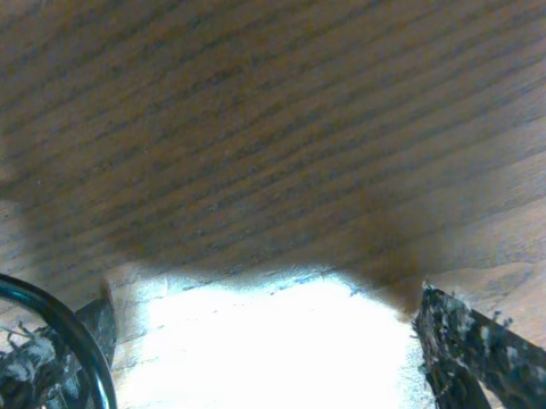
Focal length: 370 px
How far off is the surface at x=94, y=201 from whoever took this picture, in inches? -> roughly 3.3 inches
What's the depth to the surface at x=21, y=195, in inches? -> roughly 3.2 inches
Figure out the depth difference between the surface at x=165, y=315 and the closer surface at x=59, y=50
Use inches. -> roughly 0.9 inches
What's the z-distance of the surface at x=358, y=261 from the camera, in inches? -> roughly 3.8 inches
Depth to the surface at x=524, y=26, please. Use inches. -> roughly 3.2 inches
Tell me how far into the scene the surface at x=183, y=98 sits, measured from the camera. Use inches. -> roughly 3.1 inches
